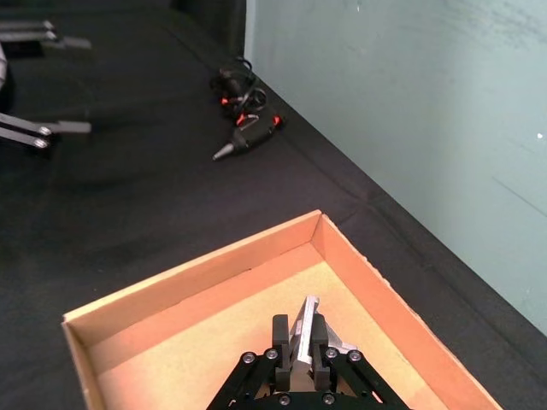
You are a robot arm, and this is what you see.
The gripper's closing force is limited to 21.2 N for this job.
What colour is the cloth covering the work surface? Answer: Black or very dark grey
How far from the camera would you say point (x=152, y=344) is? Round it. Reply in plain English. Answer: 23 cm from the camera.
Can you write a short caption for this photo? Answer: A gripper reaches over an open cardboard box on a dark cloth, with a corded tool lying near a pale wall.
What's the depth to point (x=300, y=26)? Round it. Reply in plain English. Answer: 81 cm from the camera.
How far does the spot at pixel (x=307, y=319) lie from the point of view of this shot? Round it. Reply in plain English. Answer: Somewhere near 15 cm.
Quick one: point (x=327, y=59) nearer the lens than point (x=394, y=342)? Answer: nope
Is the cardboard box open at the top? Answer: Yes, the box is open at the top.
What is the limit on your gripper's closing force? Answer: My gripper's closing force is limited to 21.2 N.
